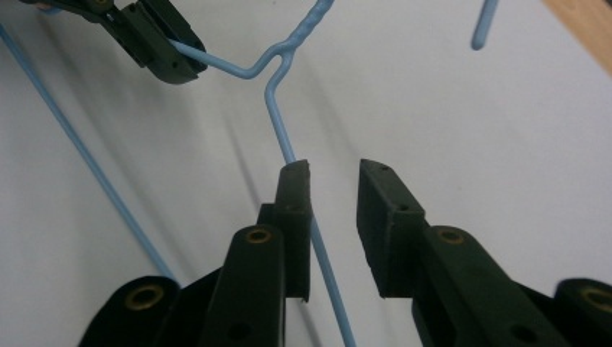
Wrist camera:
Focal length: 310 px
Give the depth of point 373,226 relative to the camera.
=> about 8.6 cm
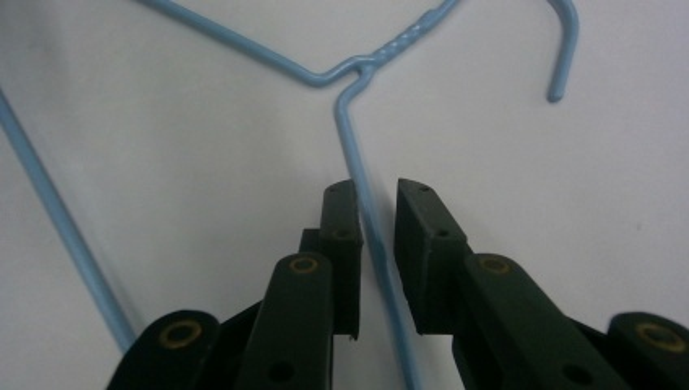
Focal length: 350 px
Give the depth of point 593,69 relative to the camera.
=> about 13.0 cm
